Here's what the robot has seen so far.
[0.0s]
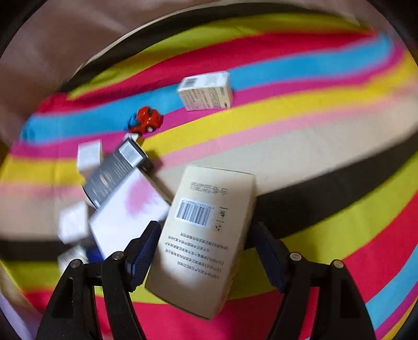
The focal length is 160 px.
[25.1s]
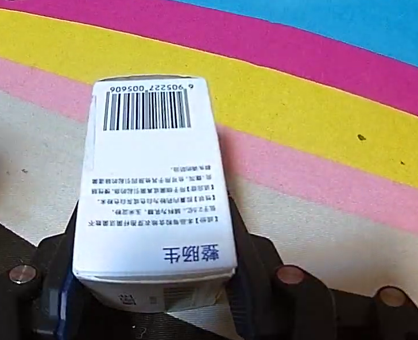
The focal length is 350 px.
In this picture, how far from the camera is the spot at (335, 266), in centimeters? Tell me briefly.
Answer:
Roughly 11.6 centimetres.
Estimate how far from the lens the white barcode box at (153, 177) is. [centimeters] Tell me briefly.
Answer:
Somewhere near 9.1 centimetres.
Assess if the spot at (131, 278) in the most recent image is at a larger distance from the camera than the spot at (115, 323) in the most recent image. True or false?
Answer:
False
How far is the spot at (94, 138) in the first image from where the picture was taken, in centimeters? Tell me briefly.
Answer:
Roughly 19.9 centimetres.
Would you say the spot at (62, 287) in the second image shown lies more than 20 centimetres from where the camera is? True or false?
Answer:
False
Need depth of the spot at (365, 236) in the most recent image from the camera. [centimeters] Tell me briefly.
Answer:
Depth: 12.1 centimetres.
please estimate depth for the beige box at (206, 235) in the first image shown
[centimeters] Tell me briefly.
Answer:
Looks like 8.9 centimetres.
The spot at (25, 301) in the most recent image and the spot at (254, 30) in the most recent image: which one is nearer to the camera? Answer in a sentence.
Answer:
The closer one is the spot at (25, 301) in the most recent image.
